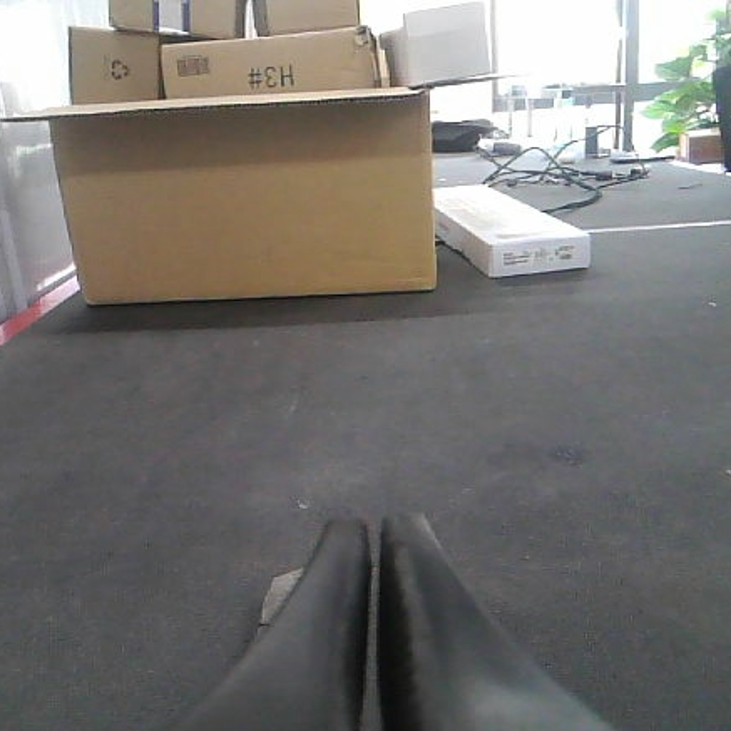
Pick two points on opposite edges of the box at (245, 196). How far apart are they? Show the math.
Actual size ≈ 44.9 cm
Endpoints: (64, 204), (430, 188)
Apparent size = √((430 - 64)² + (204 - 188)²) = 366 px
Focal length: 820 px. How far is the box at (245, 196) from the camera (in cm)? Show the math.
Distance from the camera = focal length · actual size / apparent size = 820 · 44.9 / 366 = 100.6 cm
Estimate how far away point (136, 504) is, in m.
0.549
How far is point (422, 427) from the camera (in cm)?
64.0
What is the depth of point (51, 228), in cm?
127.9
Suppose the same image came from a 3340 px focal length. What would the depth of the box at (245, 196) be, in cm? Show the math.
Distance from the camera = focal length · actual size / apparent size = 3340 · 44.9 / 366 = 409.7 cm
